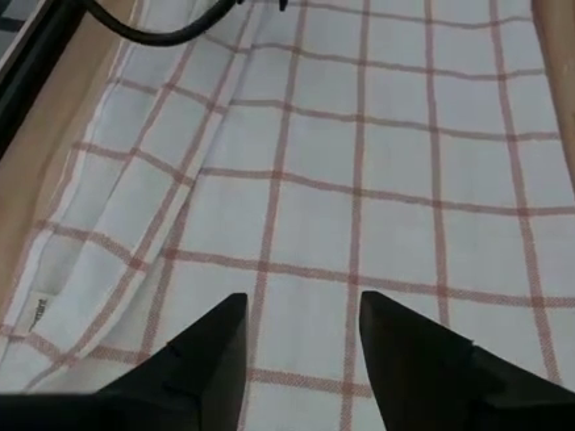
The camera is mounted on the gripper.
Input: Reading the photo left to right like a line of English text, do you come to the small white label @ (37, 302) before or after the photo's centre?
1) after
2) before
Output: 2
Input: Which way, right or left, is the correct direction to pan the camera to centre the small white label @ (37, 302)?
1) right
2) left
Output: 2
